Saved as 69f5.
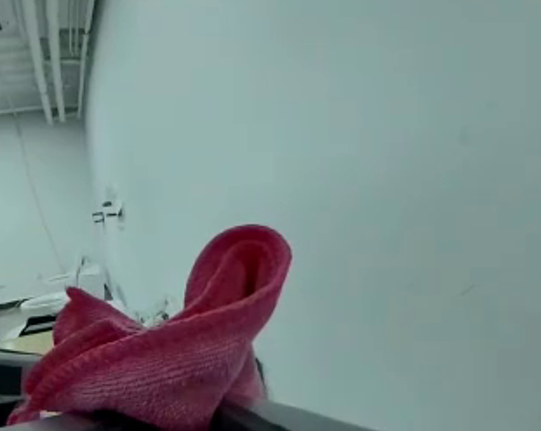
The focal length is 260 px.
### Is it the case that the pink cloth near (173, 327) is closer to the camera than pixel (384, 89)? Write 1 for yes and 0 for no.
1

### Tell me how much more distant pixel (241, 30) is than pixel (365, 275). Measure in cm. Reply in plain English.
The additional distance from the camera to pixel (241, 30), beyond pixel (365, 275), is 11.3 cm.

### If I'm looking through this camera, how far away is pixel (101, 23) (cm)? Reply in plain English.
The estimated depth of pixel (101, 23) from the camera is 140.3 cm.

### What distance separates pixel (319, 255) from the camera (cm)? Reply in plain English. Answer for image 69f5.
Pixel (319, 255) has a depth from the camera of 34.3 cm.

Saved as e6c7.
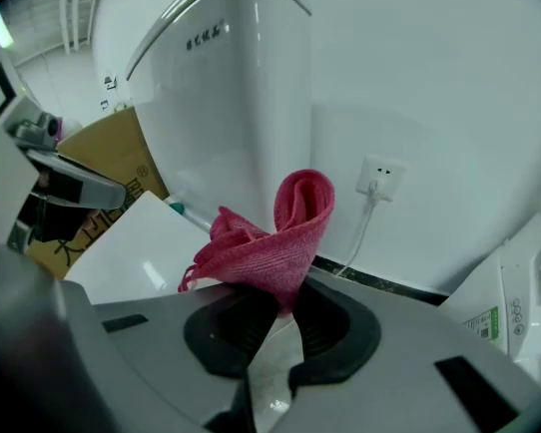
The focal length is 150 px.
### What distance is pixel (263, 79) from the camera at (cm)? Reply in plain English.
The camera is separated from pixel (263, 79) by 8.9 cm.

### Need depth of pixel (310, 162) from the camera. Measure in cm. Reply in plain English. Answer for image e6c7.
From the lens, pixel (310, 162) is about 30.8 cm away.

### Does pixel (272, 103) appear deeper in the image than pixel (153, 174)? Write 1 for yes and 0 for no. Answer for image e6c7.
0

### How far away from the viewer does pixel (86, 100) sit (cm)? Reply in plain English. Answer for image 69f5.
The camera sees pixel (86, 100) at a depth of 236.6 cm.

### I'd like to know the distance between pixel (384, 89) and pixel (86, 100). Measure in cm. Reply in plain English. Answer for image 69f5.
Pixel (384, 89) and pixel (86, 100) are 318.3 cm apart.

